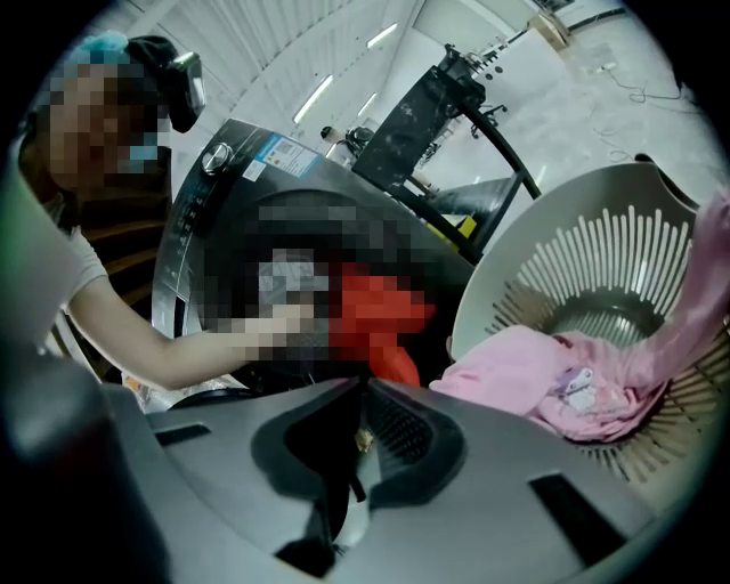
Q: How far away does the spot at pixel x=295, y=252 sit from the point where this was shot (centimeters)?
A: Around 31.0cm.
Q: How far away does the spot at pixel x=253, y=252 sit from the point where this was shot (centimeters)?
A: Around 28.8cm.
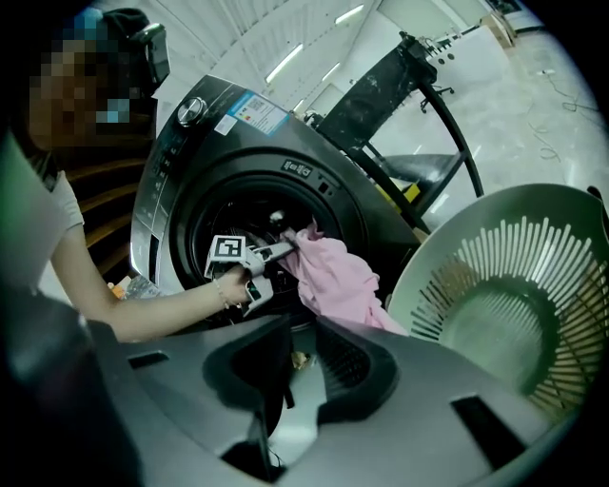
Q: How far away does the spot at pixel x=419, y=273 sit from the point where this was shot (centimeters)?
A: Around 19.1cm.
Q: How far away does the spot at pixel x=182, y=257 sit from the point where this was shot (centimeters)?
A: Around 28.9cm.
